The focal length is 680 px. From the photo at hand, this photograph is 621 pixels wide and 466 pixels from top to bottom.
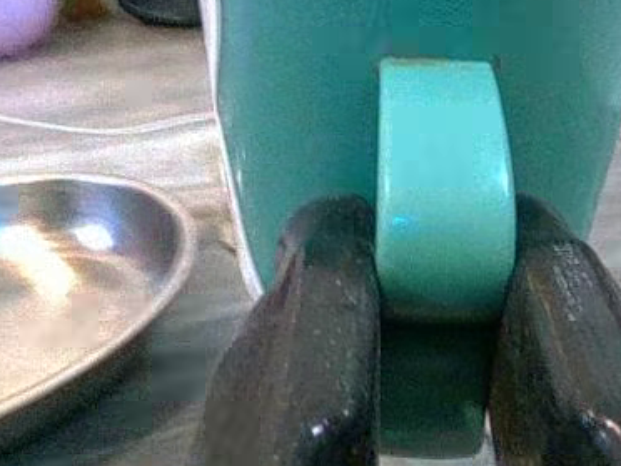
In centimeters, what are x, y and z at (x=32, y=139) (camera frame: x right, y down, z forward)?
(-17.3, -6.0, 43.9)

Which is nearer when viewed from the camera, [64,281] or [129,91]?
[64,281]

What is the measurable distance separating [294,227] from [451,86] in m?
0.026

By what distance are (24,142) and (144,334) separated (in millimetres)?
269

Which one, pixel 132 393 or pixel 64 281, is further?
pixel 64 281

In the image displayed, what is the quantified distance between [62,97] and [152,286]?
12.17 inches

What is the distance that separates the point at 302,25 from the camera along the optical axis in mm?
88

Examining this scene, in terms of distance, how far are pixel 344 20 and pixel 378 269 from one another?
33mm

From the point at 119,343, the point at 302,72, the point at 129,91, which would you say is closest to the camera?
the point at 302,72

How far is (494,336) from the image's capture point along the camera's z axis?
77 mm

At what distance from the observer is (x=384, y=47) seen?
0.085m

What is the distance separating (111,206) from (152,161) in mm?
114

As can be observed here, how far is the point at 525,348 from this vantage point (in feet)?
0.220

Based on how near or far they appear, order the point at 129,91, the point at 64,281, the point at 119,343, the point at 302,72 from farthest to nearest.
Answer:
the point at 129,91
the point at 64,281
the point at 119,343
the point at 302,72

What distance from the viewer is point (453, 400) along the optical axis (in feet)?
0.271

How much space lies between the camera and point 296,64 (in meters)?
0.093

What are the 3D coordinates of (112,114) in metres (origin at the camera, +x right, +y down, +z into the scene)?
(-0.133, -0.081, 0.470)

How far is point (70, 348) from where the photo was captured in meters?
0.242

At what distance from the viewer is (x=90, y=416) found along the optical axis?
21.6 cm

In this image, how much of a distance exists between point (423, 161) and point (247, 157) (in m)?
0.050

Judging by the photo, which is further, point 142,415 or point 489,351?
point 142,415

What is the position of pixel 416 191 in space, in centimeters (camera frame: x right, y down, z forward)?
(1.1, -0.5, 7.1)

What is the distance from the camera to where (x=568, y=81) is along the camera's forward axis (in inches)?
3.61
